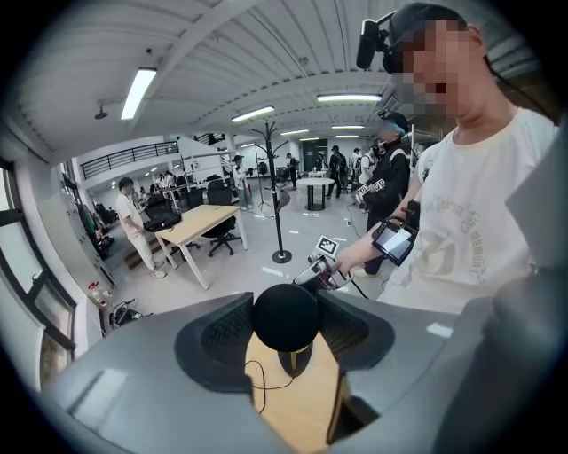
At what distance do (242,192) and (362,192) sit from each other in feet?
11.199

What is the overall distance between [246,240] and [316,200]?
2766 millimetres

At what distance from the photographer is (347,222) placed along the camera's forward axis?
280.7 cm

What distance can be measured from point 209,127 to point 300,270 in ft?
16.050

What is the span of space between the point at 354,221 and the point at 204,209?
3.013 metres

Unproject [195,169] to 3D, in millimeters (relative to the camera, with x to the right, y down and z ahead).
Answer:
(-2345, -1554, 3076)

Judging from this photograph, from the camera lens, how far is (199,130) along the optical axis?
3.254 metres

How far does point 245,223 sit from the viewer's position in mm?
3145

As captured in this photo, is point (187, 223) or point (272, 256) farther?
point (272, 256)

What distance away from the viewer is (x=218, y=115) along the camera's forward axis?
107.08 inches

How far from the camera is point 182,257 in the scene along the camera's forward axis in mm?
2072

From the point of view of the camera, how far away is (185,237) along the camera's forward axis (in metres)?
1.218

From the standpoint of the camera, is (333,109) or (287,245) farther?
(333,109)

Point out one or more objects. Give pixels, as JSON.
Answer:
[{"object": "thin dark cord", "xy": [264, 388]}]

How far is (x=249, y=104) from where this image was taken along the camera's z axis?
2.456m

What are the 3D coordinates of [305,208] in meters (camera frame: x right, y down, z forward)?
(0.639, -0.517, 3.679)

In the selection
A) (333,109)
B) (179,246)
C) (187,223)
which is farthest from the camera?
(333,109)

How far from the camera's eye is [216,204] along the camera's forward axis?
210.8cm
